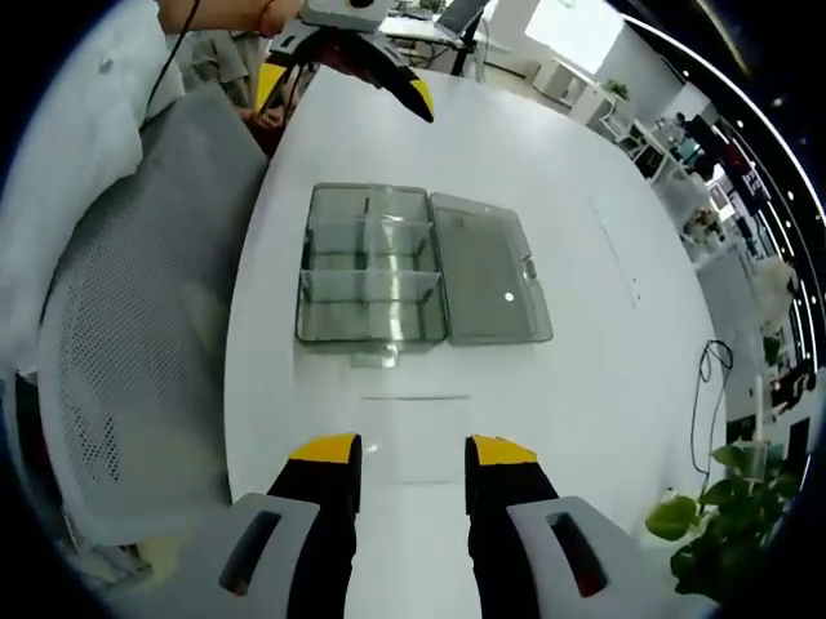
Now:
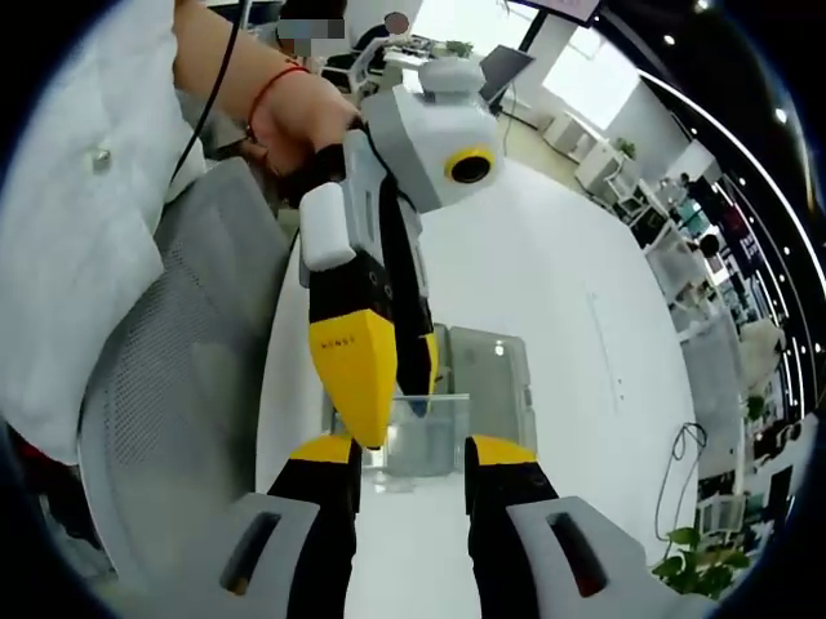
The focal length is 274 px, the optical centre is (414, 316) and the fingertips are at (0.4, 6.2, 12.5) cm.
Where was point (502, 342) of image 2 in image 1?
[492, 211]
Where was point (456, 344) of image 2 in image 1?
[439, 213]
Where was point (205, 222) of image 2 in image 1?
[183, 133]
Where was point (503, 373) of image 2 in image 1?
[498, 241]
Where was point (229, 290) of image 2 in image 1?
[204, 194]
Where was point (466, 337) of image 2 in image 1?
[450, 205]
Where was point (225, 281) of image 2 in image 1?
[201, 186]
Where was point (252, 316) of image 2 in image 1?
[227, 229]
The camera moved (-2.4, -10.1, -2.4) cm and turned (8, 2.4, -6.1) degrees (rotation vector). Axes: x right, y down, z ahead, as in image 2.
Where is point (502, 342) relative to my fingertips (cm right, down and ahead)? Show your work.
Same point in image 1: (492, 211)
Lens distortion: too large to triangulate
Depth ≈ 33.7 cm
Right of the camera ≈ 11.3 cm
Down from the camera ≈ 3.3 cm
From the fingertips = (right, down, depth) − fingertips = (11.3, 3.3, 33.7) − (0.4, 6.2, 12.5) = (10.9, -2.9, 21.2) cm
Between the fingers? no
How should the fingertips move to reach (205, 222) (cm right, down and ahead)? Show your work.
Same point in image 1: (183, 133)
Lens distortion: too large to triangulate
Depth ≈ 19.5 cm
Right of the camera ≈ -19.9 cm
Down from the camera ≈ -9.0 cm
From the fingertips = (right, down, depth) − fingertips = (-19.9, -9.0, 19.5) − (0.4, 6.2, 12.5) = (-20.3, -15.2, 7.0) cm
Between the fingers? no
